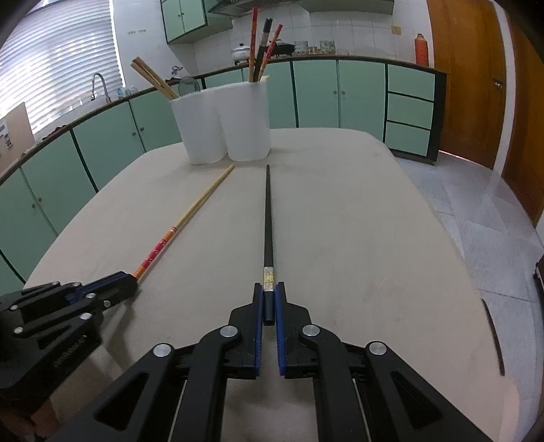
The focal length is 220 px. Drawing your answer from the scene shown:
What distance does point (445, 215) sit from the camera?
2.883 ft

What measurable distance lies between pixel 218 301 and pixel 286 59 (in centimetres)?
179.0

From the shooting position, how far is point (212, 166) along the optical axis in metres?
0.32

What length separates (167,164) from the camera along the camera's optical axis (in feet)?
1.23

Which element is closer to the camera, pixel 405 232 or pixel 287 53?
pixel 405 232

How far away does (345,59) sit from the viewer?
1.16 meters

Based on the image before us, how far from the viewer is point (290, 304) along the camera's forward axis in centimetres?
9.6

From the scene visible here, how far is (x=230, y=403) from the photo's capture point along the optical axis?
81 millimetres

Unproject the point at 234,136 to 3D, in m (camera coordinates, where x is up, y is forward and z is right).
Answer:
(0.124, 0.296, -0.054)

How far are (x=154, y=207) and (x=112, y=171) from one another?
4.559 ft

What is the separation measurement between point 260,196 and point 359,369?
0.640 ft

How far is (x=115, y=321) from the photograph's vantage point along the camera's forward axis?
0.12 metres

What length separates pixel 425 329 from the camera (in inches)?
3.77

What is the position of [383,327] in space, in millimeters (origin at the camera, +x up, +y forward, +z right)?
(-62, 104, 67)

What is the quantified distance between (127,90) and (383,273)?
2347 millimetres

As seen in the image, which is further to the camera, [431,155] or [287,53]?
[287,53]

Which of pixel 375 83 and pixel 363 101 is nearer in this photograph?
pixel 375 83

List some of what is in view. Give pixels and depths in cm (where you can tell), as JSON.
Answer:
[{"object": "tiled floor", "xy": [480, 212]}, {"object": "black chopstick", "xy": [269, 212], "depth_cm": 19.5}, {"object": "white holders", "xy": [220, 123], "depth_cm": 29.2}]
